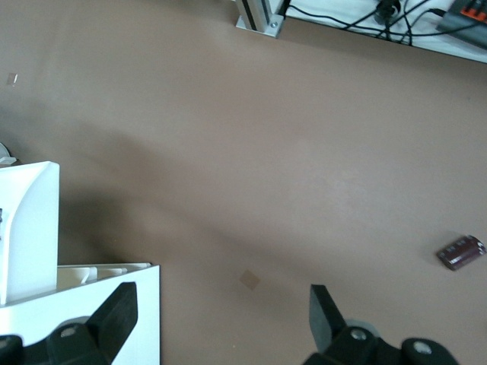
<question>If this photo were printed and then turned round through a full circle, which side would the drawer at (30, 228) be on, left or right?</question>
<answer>left</answer>
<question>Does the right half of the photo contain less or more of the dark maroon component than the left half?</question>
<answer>more</answer>
